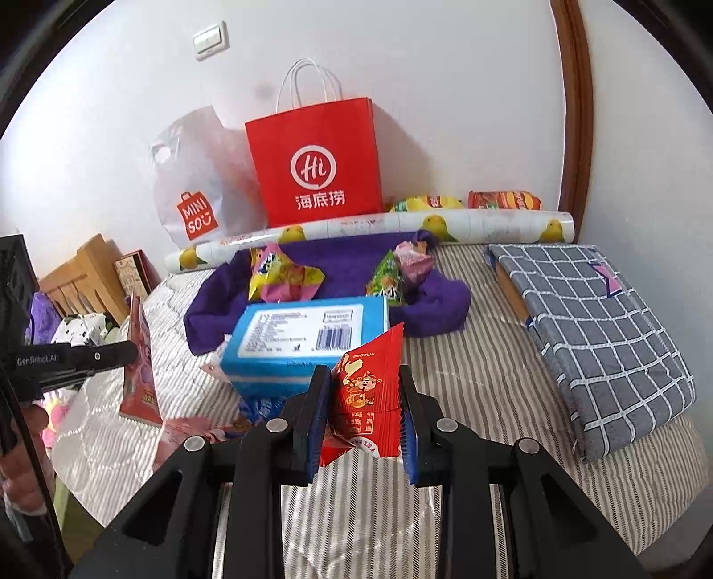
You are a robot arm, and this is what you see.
quick q: the spot at (148, 431) farther from cam than the spot at (165, 310)? (Y/N) Answer: N
Which of the two, the spot at (348, 513) or the spot at (493, 478), is further from the camera? Answer: spot at (348, 513)
Compute the depth of the spot at (333, 256) in camera coordinates. I need it in m. Number only. Answer: 0.464
Any idea how far the spot at (493, 478) is from the spot at (348, 513) in m? Number only. Answer: 0.154
At what distance from the camera does the spot at (412, 299) appear in m? Number only. Answer: 0.350
Say the depth of the spot at (499, 248). I need it in m. Number only. Answer: 0.371
